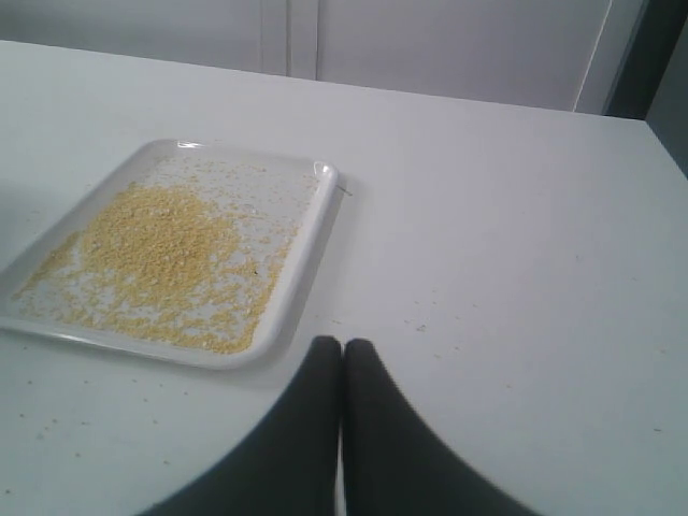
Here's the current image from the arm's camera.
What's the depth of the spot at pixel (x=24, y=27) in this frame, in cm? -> 87.1
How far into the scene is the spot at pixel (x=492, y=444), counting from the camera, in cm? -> 28.9
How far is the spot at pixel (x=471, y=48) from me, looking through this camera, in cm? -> 79.0
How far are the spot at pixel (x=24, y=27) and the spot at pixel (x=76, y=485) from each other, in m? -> 0.856
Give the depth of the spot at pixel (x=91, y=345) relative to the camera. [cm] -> 33.3
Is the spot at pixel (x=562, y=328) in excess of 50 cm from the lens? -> Nope.
